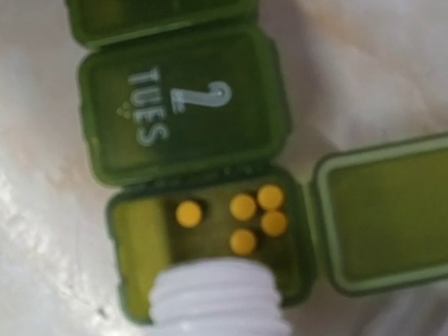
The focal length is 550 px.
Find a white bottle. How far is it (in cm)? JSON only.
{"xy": [213, 307], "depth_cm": 8.3}
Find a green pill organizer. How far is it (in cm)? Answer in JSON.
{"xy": [187, 119], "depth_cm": 10.9}
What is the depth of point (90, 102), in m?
0.112
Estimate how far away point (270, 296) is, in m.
0.087
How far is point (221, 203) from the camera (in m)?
0.109
